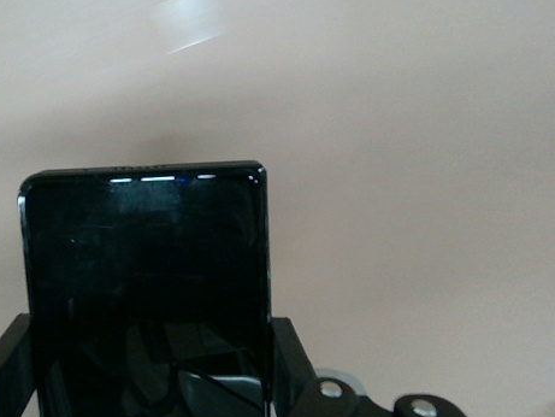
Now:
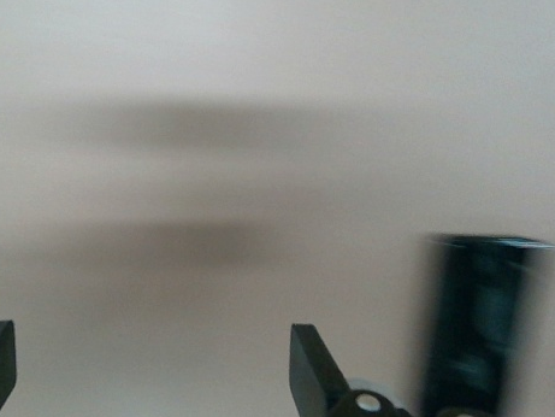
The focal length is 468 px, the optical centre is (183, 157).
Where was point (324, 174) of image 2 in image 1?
out of view
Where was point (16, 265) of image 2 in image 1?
[447, 201]
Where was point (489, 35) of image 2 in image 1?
out of view
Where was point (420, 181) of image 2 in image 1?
out of view
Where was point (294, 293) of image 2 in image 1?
out of view
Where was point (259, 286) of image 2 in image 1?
out of view
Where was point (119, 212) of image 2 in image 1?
[539, 112]
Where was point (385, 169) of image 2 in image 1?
out of view
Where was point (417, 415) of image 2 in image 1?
on the gripper
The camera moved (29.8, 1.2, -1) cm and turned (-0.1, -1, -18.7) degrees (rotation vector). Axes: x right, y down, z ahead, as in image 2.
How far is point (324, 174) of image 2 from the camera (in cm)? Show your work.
In image 1: out of view, so can't triangulate
Depth: about 32.5 cm
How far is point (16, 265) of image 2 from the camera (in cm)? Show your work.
In image 1: (447, 201)
Lens distortion: small
Corrected for the turn = (447, 201) rotated by (0.1, 1, 18.7) degrees = (429, 285)
Parallax in x = 429 - 16 = 413 px
Pixels from centre = 429 - 183 = 246 px
Depth = (focal length * move right - pixels from centre * move ahead) / parallax = (468 * 29.8 - 246 * (-1)) / 413 = (13946.4 - (-246)) / 413 = 14192.4 / 413 = 34.4 cm
